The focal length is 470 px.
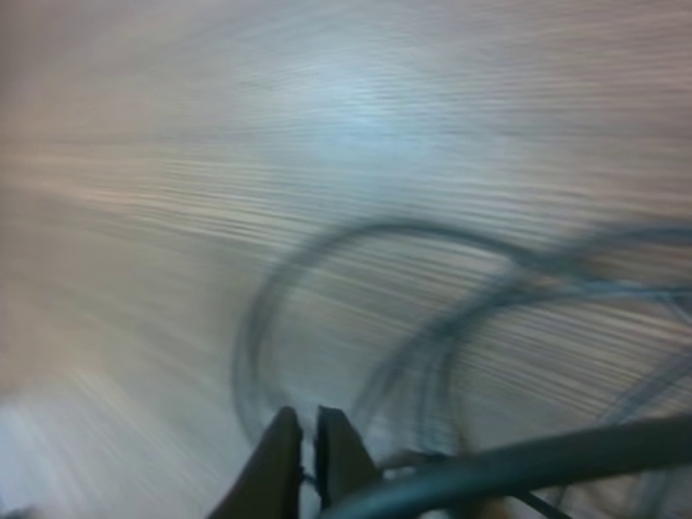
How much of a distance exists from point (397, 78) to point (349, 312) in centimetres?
9.3

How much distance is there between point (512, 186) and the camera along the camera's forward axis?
152 millimetres

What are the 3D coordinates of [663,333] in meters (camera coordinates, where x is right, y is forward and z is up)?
(0.083, 0.128, -0.019)

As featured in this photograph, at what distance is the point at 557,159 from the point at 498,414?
82mm

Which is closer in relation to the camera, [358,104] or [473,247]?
[473,247]

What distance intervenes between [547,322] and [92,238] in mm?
337

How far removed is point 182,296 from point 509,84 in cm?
20.8

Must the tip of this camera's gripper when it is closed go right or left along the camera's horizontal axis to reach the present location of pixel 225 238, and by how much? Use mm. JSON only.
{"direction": "left", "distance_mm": 58}

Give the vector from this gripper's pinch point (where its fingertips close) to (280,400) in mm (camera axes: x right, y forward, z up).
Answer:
(-25, 126, -32)

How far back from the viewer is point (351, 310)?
0.194 metres

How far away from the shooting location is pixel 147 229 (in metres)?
0.300

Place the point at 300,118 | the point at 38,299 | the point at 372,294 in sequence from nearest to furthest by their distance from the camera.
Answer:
the point at 372,294 → the point at 300,118 → the point at 38,299

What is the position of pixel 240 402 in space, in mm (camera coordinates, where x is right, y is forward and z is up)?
(-55, 240, -74)

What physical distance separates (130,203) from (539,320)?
0.905 ft

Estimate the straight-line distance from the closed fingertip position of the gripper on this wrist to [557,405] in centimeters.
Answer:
8.6

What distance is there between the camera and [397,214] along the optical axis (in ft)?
0.588

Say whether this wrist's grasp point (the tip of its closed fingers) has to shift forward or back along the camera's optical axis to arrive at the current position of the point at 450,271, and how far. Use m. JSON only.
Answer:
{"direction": "forward", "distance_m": 0.071}

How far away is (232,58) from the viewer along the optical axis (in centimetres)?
24.3

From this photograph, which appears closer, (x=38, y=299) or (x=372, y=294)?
(x=372, y=294)

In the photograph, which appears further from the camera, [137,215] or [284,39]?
[137,215]

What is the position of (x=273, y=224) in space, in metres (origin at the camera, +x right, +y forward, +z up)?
(-0.035, 0.223, 0.017)

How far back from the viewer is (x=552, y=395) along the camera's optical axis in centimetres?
14.5

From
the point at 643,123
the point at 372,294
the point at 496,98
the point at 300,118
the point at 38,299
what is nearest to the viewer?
the point at 643,123

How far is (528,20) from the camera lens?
149 millimetres

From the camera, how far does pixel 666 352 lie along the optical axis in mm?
128

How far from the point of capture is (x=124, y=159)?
32.1cm

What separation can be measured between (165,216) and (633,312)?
0.250 m
